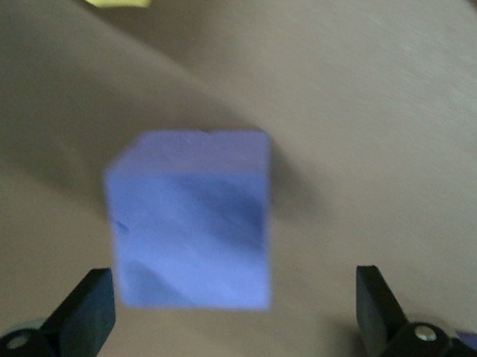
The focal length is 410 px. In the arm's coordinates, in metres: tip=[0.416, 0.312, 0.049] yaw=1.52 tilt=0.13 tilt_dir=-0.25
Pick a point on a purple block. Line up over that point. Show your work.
Purple block: at (188, 191)
Going straight down, the gripper lands at: (235, 273)
Error right in the picture ≈ -0.016 m
Error up in the picture ≈ 0.037 m
Picture right, in the arm's axes = (cos(yaw), sin(yaw)) = (cos(1.52), sin(1.52)) = (0.051, 0.999)
Picture up, in the arm's axes = (-sin(yaw), cos(yaw)) = (-0.999, 0.051)
Move = error right × picture right + error up × picture up = -0.016 × (0.051, 0.999) + 0.037 × (-0.999, 0.051) = (-0.038, -0.014) m
Goal = tip + move = (0.416, 0.312) + (-0.038, -0.014) = (0.378, 0.298) m
Distance to move = √((-0.038)² + (-0.014)²) = 0.040 m
Already lined up (within 0.02 m)? 0.040 ≥ 0.02, so no
